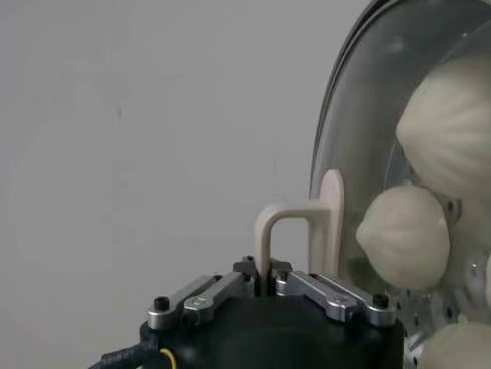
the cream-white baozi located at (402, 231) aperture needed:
6.0 cm
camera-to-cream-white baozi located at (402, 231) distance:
22.8 cm
